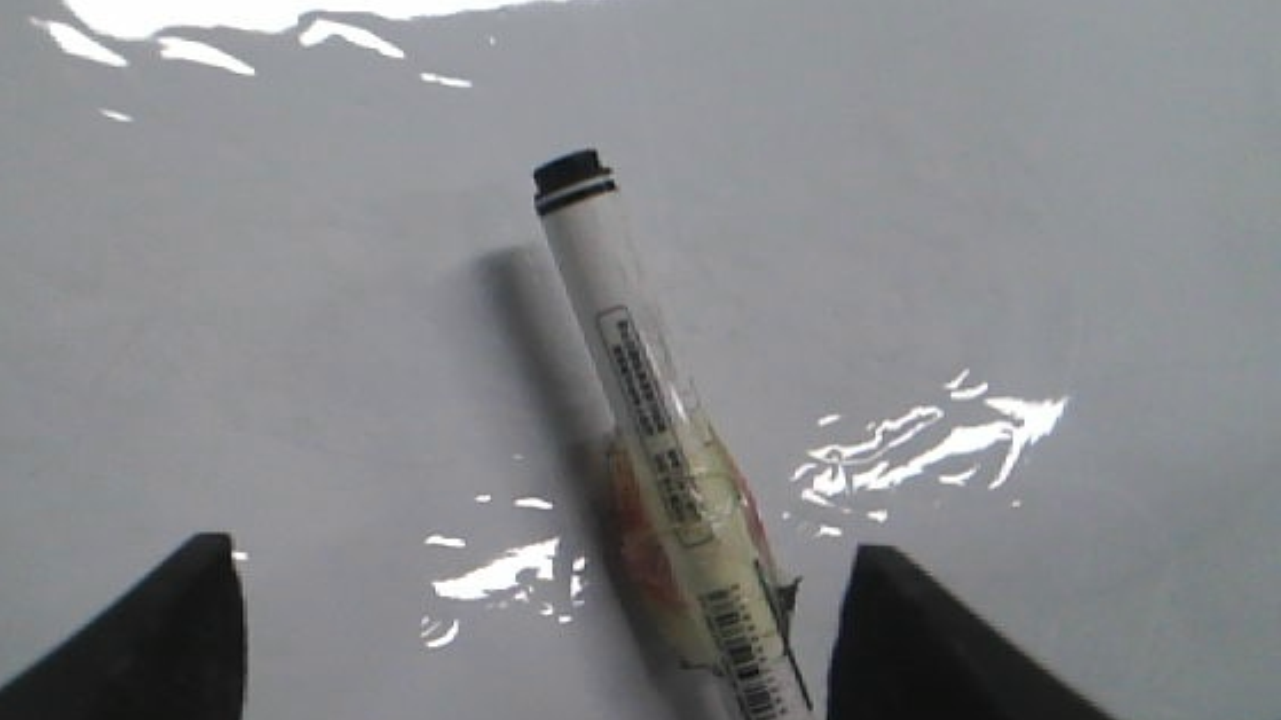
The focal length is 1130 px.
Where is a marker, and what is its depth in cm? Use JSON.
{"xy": [693, 498], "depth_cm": 19.0}
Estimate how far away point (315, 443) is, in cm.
19.3
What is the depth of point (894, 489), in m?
0.233
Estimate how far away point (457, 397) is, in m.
0.203
